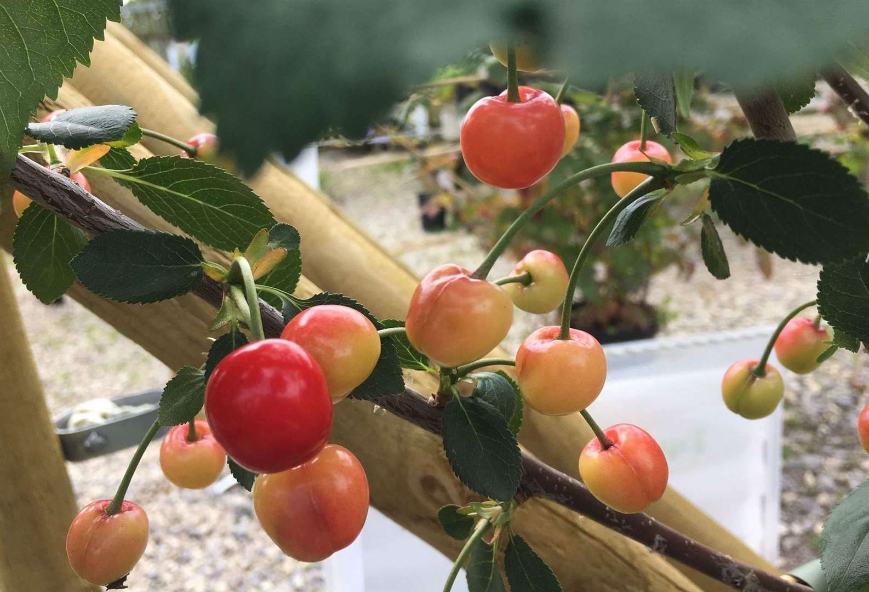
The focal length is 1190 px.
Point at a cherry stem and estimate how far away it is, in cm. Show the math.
Position in the image: (554, 194)
Edge pixels: (471, 274), (653, 163)
Size in the image = sqrt((653 - 471)^2 + (274 - 163)^2) = 213 px
Real size: about 4.2 cm
Depth = focal length * real size / size in the image = 1190 * 4.2 / 213 = 23.5 cm
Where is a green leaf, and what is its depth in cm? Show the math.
Position in the image: (198, 200)
Edge pixels: (127, 170), (271, 226)
Size in the image = sqrt((271 - 127)^2 + (226 - 170)^2) = 155 px
Real size: about 3.6 cm
Depth = focal length * real size / size in the image = 1190 * 3.6 / 155 = 27.6 cm
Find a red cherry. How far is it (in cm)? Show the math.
Position in the image: (269, 405)
Edge pixels: (249, 344), (289, 468)
Size in the image = sqrt((289 - 249)^2 + (468 - 344)^2) = 130 px
Real size: about 2.2 cm
Depth = focal length * real size / size in the image = 1190 * 2.2 / 130 = 20.1 cm
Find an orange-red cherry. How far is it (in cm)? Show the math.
Position in the image: (457, 317)
Edge pixels: (407, 318), (512, 314)
Size in the image = sqrt((512 - 407)^2 + (318 - 314)^2) = 105 px
Real size: about 2.0 cm
Depth = focal length * real size / size in the image = 1190 * 2.0 / 105 = 22.7 cm
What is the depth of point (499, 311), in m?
0.232
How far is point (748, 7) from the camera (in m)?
0.127
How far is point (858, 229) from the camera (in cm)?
20.6
